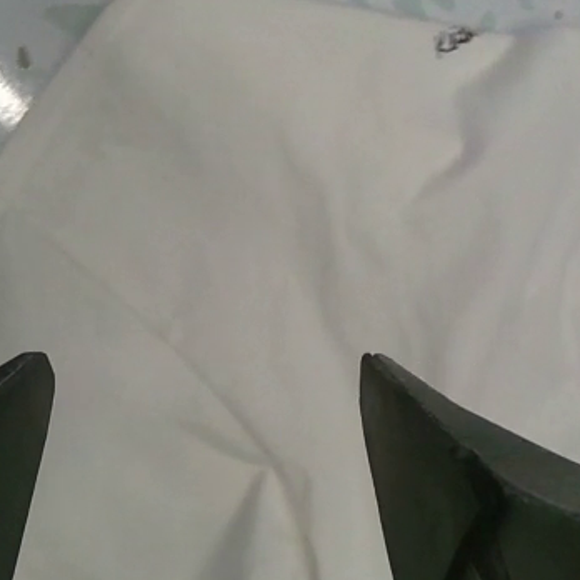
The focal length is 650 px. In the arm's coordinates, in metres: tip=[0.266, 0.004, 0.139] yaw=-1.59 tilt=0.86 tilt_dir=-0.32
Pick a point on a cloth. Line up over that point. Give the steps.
Cloth: pixel (255, 190)
Spot straight below the gripper: (114, 309)
Offset right in the image ≈ 0.063 m
Offset up in the image ≈ 0.051 m
Image right, in the arm's axes = (cos(yaw), sin(yaw)) = (cos(-1.59), sin(-1.59)) = (-0.019, -1.000)
Image up, in the arm's axes = (-sin(yaw), cos(yaw)) = (1.000, -0.019)
Move = offset right · image right + offset up · image up = 0.063 · (-0.019, -1.000) + 0.051 · (1.000, -0.019) = (0.050, -0.064) m
Goal = tip + move = (0.266, 0.004) + (0.050, -0.064) = (0.316, -0.060) m
Distance to move = √(0.050² + (-0.064)²) = 0.081 m
Lined up already (within 0.02 m)? 0.081 ≥ 0.02, so no
